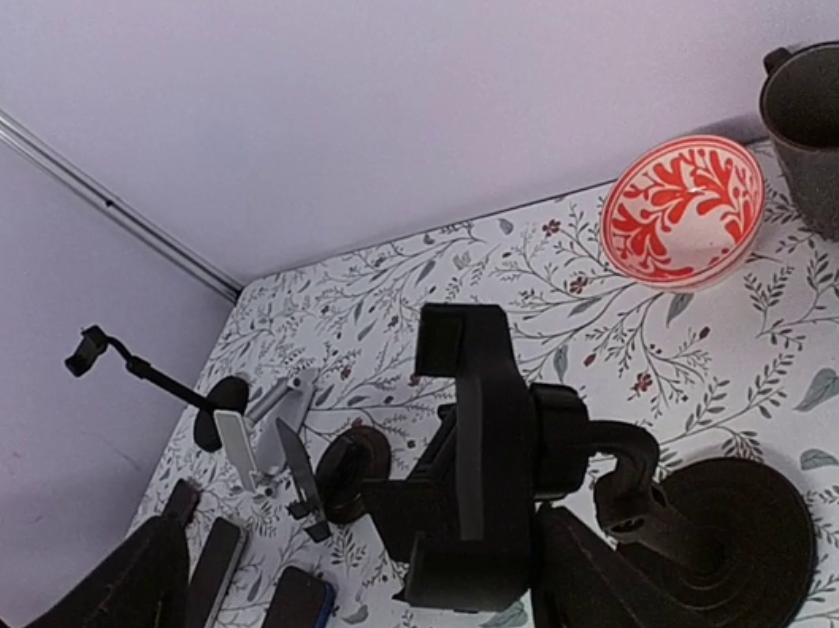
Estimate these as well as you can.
Input: Can you tell me whether the phone at (303, 601) is more than 6 inches from the gripper's fingertips in a straight line?
Output: Yes.
Input: versus the black mount at (712, 563), is the phone at (303, 601) farther or closer in camera depth?
Output: farther
Input: Picture the camera frozen in place: which way must the black mount at (712, 563) move to reach the horizontal centre of the image?
Output: left
